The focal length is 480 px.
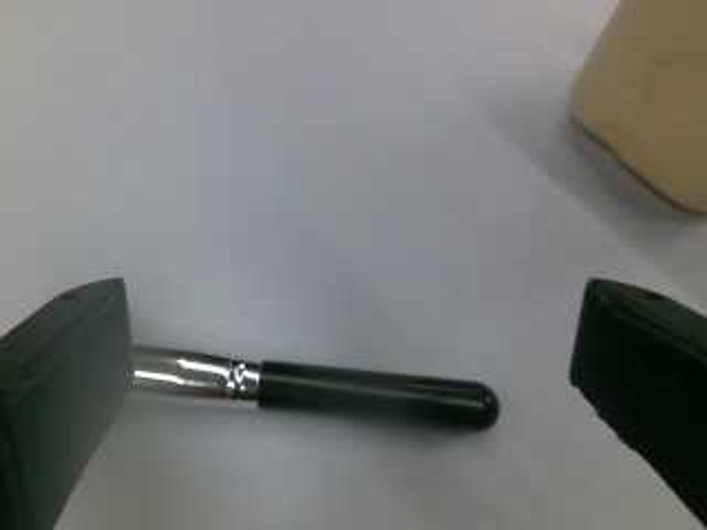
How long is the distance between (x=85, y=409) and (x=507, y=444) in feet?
0.456

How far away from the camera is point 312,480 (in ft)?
0.523

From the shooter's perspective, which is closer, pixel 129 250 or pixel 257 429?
pixel 257 429

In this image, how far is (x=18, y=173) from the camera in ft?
0.676

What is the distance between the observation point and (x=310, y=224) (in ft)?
0.656

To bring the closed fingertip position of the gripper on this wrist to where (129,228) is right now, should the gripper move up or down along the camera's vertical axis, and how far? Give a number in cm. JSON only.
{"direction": "up", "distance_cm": 2.2}

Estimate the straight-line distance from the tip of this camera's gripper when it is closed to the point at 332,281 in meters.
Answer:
0.077

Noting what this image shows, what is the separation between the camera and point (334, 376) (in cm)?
16.0

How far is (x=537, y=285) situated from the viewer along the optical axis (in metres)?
0.192

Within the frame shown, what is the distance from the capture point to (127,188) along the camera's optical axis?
0.204m

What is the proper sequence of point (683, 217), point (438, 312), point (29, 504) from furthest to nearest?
point (683, 217), point (438, 312), point (29, 504)

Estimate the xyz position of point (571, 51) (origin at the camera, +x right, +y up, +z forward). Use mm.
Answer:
(106, 105, 245)

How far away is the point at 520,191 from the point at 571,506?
12.0 cm

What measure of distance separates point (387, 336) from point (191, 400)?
0.242 ft

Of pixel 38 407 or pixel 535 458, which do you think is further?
pixel 535 458

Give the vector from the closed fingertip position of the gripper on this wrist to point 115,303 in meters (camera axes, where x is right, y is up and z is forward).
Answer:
(-0.040, -0.001, -0.031)

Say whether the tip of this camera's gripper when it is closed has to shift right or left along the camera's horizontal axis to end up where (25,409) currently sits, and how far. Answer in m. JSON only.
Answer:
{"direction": "left", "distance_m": 0.040}

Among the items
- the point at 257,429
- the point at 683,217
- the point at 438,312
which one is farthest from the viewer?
the point at 683,217

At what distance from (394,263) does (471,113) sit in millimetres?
86

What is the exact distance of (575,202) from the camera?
0.685 feet

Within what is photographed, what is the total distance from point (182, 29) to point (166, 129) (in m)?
0.067

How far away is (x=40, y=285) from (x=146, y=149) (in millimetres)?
76

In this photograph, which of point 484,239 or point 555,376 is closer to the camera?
point 555,376

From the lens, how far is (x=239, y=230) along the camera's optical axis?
0.198 metres

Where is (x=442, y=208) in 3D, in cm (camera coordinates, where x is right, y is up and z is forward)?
(3.7, 2.4, 20.5)

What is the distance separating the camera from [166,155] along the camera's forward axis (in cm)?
21.2

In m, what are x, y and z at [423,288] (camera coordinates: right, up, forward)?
(0.026, -0.009, 0.190)
